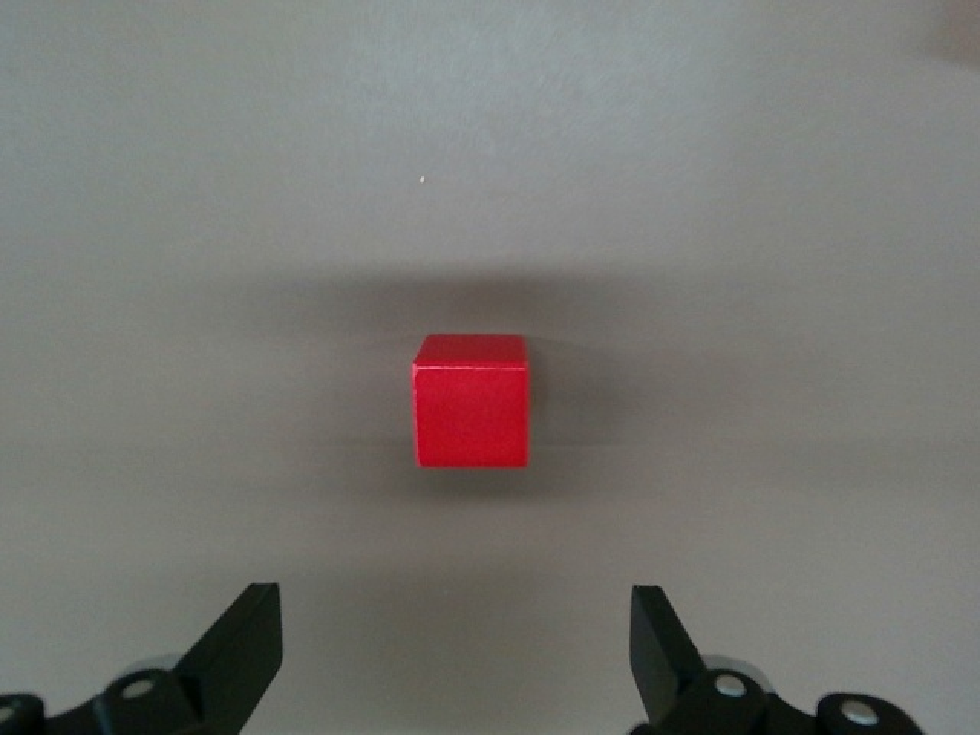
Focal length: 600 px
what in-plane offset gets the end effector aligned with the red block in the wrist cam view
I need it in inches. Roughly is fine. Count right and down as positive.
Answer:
+0, -2
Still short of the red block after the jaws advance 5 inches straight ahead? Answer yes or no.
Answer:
No.
